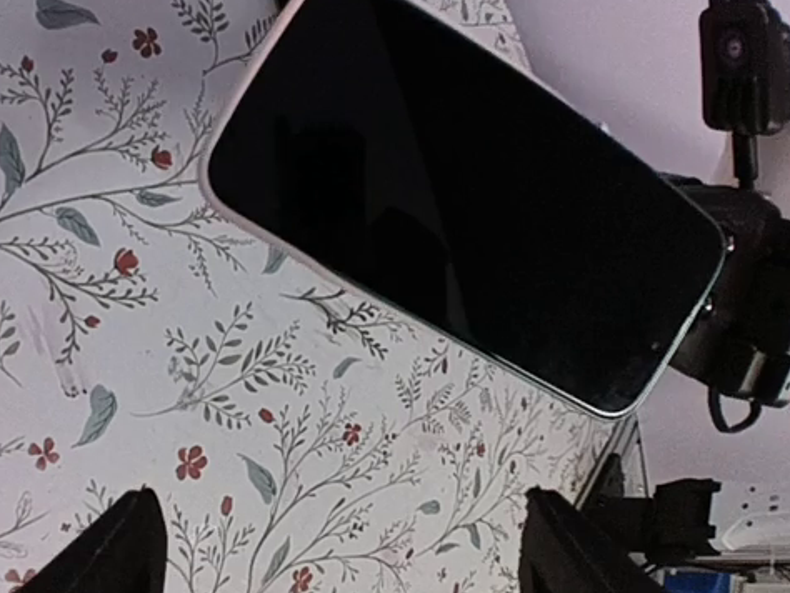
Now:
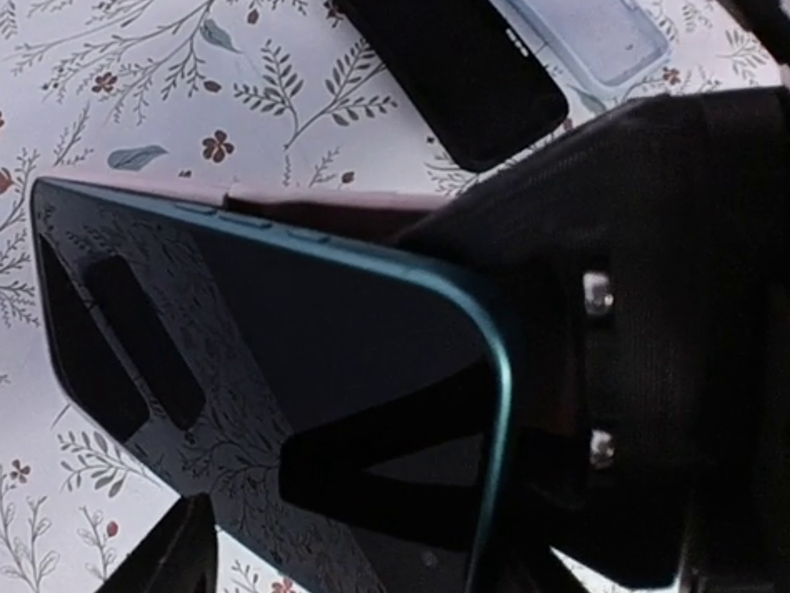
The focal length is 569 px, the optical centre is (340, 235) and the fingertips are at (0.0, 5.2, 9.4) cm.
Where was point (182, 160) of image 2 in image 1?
[111, 39]
